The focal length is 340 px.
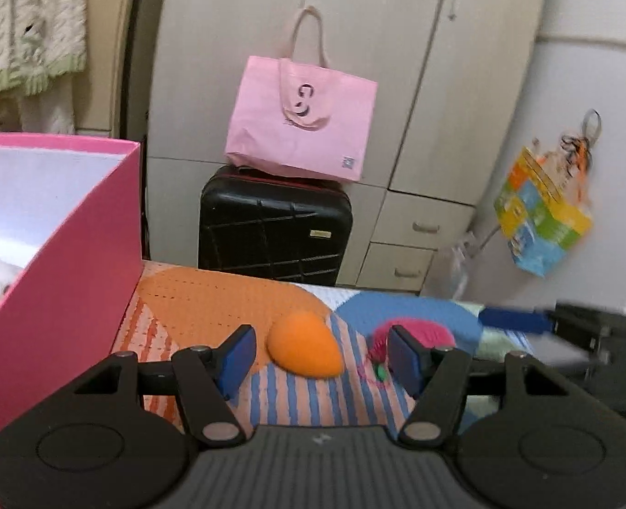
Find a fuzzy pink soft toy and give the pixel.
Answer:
(412, 332)

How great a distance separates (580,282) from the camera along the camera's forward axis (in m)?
0.604

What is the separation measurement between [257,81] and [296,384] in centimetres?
70.8

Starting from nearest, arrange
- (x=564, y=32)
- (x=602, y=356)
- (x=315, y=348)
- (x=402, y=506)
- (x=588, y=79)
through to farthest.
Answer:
(x=402, y=506) < (x=602, y=356) < (x=315, y=348) < (x=588, y=79) < (x=564, y=32)

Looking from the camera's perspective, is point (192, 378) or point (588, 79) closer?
point (192, 378)

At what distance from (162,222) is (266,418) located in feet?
3.012

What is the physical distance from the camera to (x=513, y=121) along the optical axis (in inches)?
35.86

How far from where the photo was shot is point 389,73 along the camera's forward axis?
80.6 centimetres

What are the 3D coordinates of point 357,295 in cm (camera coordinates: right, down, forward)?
(4.0, 3.7, 30.6)

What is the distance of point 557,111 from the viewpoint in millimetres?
715

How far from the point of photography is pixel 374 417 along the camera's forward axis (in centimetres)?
20.3

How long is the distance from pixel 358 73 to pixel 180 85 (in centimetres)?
46.2

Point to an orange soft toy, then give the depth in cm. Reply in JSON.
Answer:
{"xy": [306, 345], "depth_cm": 20.7}

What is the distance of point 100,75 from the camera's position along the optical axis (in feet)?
2.585

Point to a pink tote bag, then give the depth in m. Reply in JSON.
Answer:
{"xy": [300, 118], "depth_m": 0.741}

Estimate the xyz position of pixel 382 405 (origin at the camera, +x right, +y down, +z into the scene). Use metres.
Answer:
(0.046, 0.102, 0.212)

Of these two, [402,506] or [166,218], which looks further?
[166,218]

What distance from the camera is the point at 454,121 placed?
2.946 ft

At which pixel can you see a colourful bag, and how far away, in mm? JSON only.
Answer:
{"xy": [540, 221], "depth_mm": 645}

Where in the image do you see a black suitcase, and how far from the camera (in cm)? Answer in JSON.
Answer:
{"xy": [275, 225], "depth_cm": 76.2}

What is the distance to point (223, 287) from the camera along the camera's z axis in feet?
0.906

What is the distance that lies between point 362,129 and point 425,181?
13.54 inches

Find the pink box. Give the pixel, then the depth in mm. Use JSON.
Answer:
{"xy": [63, 262], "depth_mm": 123}
